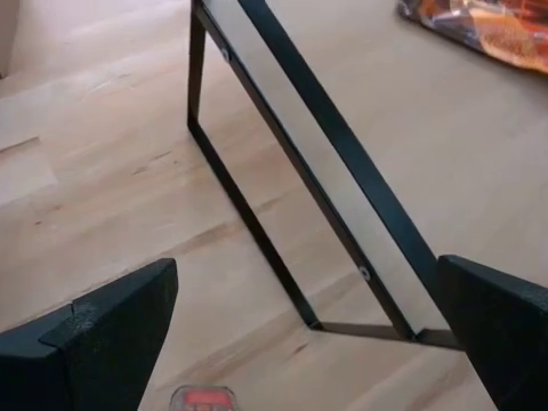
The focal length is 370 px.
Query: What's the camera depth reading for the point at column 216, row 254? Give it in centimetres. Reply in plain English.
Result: Somewhere near 30.1 centimetres.
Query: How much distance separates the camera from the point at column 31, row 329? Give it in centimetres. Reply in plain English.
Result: That's 6.4 centimetres.
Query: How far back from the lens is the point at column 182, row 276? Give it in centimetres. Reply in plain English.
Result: The camera is 29.1 centimetres from the point at column 182, row 276.
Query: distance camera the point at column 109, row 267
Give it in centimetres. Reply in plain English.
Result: The depth is 28.2 centimetres.
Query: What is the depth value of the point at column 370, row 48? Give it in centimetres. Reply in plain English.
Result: I'd estimate 20.0 centimetres.
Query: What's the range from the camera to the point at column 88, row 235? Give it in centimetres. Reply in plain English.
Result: I'd say 28.5 centimetres.
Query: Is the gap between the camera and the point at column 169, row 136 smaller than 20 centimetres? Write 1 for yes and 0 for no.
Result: 0
